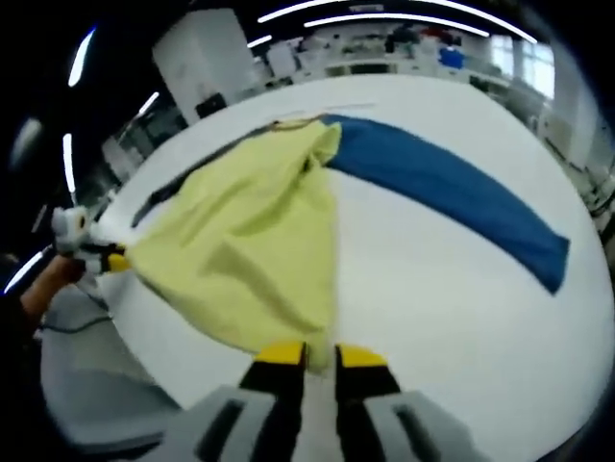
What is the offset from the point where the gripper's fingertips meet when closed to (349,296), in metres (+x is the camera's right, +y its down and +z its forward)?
(0.012, -0.022, 0.010)

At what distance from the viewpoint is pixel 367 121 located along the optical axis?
28.5cm

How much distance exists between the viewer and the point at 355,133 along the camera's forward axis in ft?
0.87

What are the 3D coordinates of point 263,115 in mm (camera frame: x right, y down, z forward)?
(-161, -417, 509)

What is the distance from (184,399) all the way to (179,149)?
94.4cm

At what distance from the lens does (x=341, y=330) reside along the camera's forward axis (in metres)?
0.12

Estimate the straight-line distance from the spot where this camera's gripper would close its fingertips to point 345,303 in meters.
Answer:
0.02

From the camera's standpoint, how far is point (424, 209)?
16.3 centimetres

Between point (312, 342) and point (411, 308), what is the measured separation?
0.225ft

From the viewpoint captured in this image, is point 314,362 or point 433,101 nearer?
point 314,362

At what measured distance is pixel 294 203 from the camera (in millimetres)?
203

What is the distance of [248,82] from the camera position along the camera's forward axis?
1.85 m

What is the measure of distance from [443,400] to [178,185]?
53.0 centimetres

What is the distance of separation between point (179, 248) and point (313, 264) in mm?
191

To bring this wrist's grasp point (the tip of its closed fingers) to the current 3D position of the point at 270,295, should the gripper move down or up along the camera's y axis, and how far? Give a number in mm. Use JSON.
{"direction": "up", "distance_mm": 22}

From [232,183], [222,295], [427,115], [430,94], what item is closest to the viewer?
[222,295]

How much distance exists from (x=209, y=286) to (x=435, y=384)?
19.6cm

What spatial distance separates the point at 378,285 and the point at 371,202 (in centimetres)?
8.4

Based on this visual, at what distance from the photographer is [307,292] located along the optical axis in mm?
135

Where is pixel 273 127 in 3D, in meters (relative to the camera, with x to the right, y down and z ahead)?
(-0.092, -0.265, 0.374)

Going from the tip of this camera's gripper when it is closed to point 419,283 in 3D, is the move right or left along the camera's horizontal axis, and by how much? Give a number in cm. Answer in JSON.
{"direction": "right", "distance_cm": 6.2}

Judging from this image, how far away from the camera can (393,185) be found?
0.19 meters

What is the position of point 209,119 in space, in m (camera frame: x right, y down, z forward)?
(-0.628, -0.770, 0.892)

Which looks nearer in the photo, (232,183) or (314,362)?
(314,362)

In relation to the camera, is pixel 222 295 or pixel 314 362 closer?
pixel 314 362

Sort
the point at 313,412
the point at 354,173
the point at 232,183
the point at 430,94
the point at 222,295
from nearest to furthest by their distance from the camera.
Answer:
the point at 313,412
the point at 222,295
the point at 354,173
the point at 232,183
the point at 430,94

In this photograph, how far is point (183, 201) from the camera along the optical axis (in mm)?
290
